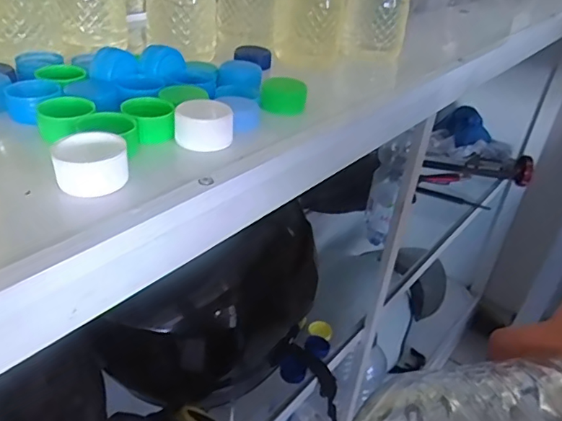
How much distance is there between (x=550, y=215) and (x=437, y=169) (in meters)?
0.307

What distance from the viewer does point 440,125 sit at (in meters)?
1.122

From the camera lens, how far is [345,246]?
3.724 feet

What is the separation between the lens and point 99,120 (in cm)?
27.8

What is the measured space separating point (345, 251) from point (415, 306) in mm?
187

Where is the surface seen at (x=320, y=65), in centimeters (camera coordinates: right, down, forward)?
(3.4, -12.4, 44.0)

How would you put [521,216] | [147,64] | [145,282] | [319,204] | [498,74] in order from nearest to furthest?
[145,282] < [147,64] < [319,204] < [498,74] < [521,216]

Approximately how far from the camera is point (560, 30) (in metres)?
0.938

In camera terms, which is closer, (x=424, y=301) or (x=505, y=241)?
(x=424, y=301)

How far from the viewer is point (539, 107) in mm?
1049

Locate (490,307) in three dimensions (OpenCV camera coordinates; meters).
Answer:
(0.546, 0.254, 1.360)

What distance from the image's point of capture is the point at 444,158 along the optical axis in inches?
42.43

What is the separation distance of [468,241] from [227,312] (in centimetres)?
93.5

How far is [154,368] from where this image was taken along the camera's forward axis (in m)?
0.527

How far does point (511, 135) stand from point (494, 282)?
0.405 metres

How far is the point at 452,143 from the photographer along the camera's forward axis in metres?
1.088

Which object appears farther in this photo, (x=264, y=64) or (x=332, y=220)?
(x=332, y=220)

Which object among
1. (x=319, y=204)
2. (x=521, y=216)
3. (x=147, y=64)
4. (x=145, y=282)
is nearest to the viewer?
(x=145, y=282)

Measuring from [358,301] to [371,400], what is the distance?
33.93 inches

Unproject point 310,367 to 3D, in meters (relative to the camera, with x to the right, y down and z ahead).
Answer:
(0.037, 0.195, 0.643)

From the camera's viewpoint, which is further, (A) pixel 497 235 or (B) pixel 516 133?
(A) pixel 497 235

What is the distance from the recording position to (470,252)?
1.319 m

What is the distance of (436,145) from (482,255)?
0.365m
